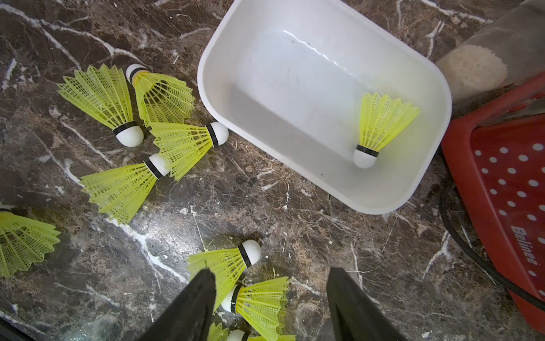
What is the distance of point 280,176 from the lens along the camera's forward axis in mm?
251

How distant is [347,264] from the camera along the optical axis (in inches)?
9.90

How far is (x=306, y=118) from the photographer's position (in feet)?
0.825

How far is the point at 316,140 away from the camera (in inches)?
9.90

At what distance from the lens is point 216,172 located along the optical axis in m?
0.248

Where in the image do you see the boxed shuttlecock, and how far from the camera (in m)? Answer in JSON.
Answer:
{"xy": [381, 124], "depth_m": 0.219}

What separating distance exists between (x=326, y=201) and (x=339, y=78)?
15.3 centimetres

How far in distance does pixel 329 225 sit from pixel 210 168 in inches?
6.72

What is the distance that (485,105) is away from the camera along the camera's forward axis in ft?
0.771

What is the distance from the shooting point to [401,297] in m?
0.253

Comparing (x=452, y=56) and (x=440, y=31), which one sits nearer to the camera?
(x=452, y=56)

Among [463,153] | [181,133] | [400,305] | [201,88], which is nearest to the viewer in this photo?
[201,88]

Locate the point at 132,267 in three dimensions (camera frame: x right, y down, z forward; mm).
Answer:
(-175, 115, 240)

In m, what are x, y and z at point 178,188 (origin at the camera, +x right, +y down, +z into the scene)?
(-0.120, 0.023, 0.246)

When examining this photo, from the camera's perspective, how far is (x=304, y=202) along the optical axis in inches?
9.91

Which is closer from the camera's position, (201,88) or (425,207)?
(201,88)

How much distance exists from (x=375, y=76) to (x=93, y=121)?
0.362m

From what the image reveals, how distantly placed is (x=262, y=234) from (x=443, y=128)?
227mm
